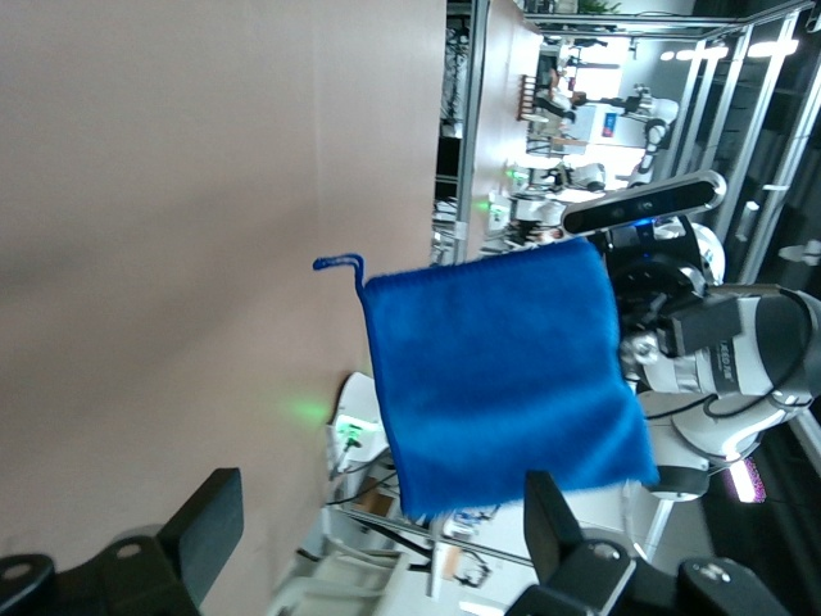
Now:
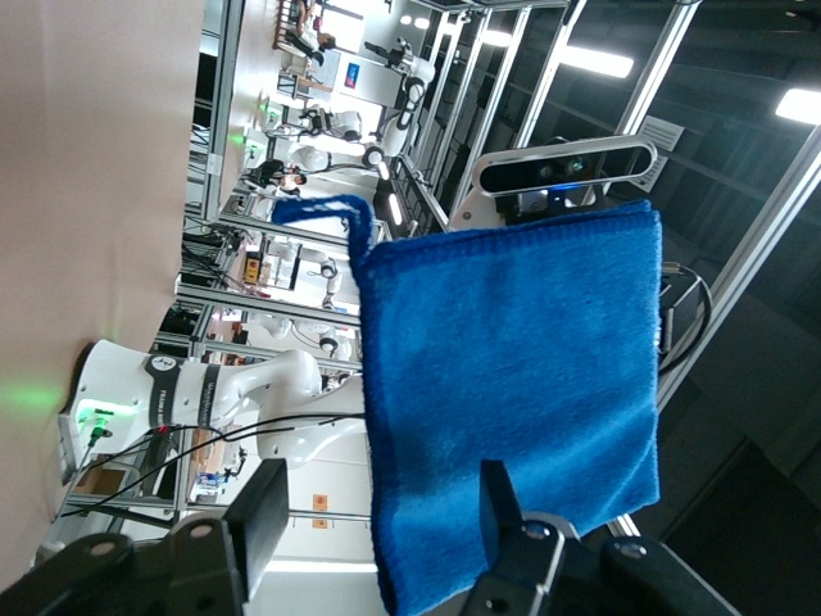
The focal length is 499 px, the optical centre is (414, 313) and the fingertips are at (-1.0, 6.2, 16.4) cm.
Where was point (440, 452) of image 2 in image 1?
[420, 403]
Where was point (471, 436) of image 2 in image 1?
[442, 395]
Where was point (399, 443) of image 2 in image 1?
[393, 396]
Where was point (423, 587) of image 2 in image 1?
[427, 501]
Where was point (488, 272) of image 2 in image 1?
[445, 291]
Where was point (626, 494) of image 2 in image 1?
[611, 467]
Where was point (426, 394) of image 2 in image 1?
[413, 366]
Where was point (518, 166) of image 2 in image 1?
[592, 210]
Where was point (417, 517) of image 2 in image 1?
[417, 451]
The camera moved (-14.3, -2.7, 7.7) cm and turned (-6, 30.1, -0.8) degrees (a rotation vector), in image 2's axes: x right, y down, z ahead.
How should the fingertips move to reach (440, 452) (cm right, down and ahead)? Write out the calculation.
Same point in image 1: (420, 403)
Lens distortion: small
Without the rotation = (420, 403) rotated by (6, -30.1, 0.8) degrees = (133, 356)
Parallax in x = 133 − 440 = -307 px
Pixels from centre = 133 − 414 = -281 px
Depth = (focal length × move right − pixels from centre × move ahead) / parallax = (499 × (-14.3) − (-281) × 7.7) / (-307) = (-7135.7 − (-2163.7)) / (-307) = -4972 / (-307) = 16.2 cm
Right of the camera = (x − centre x) × depth / focal length = (440 − 414) × 16.2 / 499 = 0.8 cm
Down from the camera = (y − centre y) × depth / focal length = (452 − 313) × 16.2 / 499 = 4.5 cm
From the fingertips = (right, down, depth) − fingertips = (0.8, 4.5, 16.2) − (-1.0, 6.2, 16.4) = (1.8, -1.7, -0.2) cm
Is that point where the fingertips would close? maybe
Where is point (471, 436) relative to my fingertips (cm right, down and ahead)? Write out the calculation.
Same point in image 1: (442, 395)
Lens distortion: small
Without the rotation = (442, 395) rotated by (6, -30.1, 0.8) degrees = (161, 346)
Parallax in x = 161 − 471 = -310 px
Pixels from centre = 161 − 414 = -253 px
Depth = (focal length × move right − pixels from centre × move ahead) / parallax = (499 × (-14.3) − (-253) × 7.7) / (-310) = (-7135.7 − (-1948.1)) / (-310) = -5187.6 / (-310) = 16.7 cm
Right of the camera = (x − centre x) × depth / focal length = (471 − 414) × 16.7 / 499 = 1.9 cm
Down from the camera = (y − centre y) × depth / focal length = (436 − 313) × 16.7 / 499 = 4.1 cm
From the fingertips = (right, down, depth) − fingertips = (1.9, 4.1, 16.7) − (-1.0, 6.2, 16.4) = (2.9, -2.1, 0.3) cm
Is that point where the fingertips would close? no
